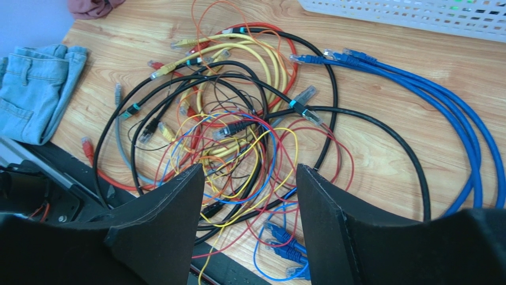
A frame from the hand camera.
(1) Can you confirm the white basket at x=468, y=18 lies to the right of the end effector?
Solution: Yes.
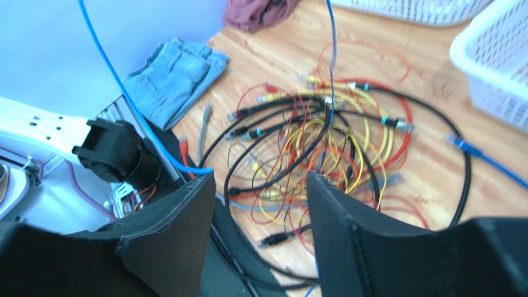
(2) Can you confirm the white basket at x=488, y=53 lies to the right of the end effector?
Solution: Yes.
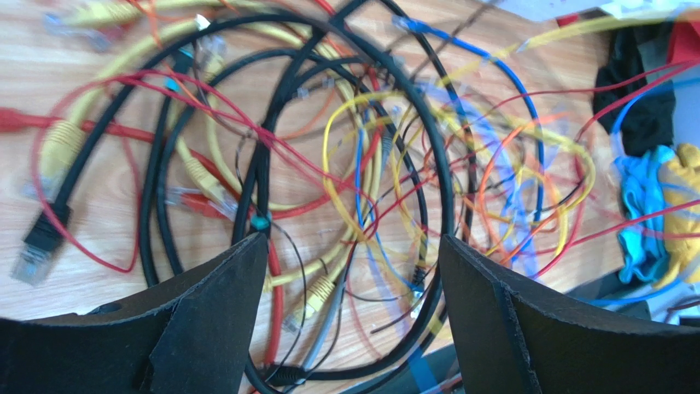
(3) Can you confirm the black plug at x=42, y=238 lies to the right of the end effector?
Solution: No.
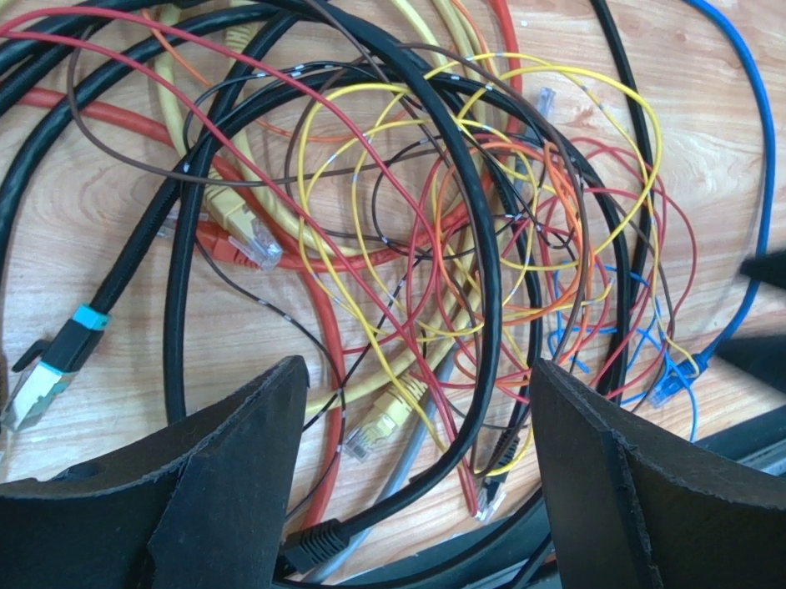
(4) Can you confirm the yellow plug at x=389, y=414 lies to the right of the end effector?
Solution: No.
